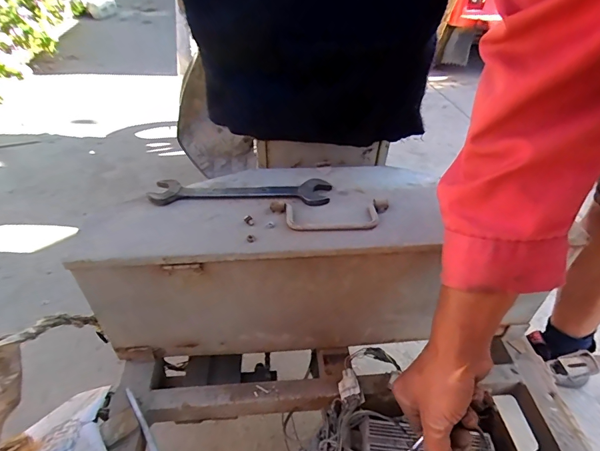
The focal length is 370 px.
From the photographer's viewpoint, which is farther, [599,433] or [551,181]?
[599,433]

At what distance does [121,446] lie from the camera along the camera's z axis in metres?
0.409

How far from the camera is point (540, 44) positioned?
0.258 metres

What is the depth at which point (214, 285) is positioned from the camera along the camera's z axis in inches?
16.23

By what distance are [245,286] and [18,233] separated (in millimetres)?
833

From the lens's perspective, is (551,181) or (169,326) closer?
(551,181)

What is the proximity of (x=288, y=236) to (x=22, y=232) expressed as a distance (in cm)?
87.8

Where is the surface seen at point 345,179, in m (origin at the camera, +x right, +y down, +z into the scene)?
(0.060, -0.060, 0.490)

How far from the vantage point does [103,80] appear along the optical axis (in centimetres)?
119.8

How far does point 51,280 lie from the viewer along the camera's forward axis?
0.870 m

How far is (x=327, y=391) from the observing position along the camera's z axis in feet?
1.526

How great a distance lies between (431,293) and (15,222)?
1065 millimetres

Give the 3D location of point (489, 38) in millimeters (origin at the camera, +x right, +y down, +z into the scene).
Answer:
(152, -150, 299)

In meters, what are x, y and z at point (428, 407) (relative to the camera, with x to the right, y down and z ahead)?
(0.118, 0.167, 0.342)

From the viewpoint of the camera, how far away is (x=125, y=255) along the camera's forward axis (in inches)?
14.79

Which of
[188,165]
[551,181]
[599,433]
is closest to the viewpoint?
[551,181]

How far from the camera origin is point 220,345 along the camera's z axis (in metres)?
0.479

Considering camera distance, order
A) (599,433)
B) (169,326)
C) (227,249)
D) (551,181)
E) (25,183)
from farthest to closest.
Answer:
(25,183) → (599,433) → (169,326) → (227,249) → (551,181)

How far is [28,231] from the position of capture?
950mm

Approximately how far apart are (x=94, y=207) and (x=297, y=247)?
864mm

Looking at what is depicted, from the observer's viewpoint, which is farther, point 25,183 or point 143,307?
point 25,183

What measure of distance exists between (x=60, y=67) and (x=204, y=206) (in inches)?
39.73

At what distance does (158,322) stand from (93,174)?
0.809 meters
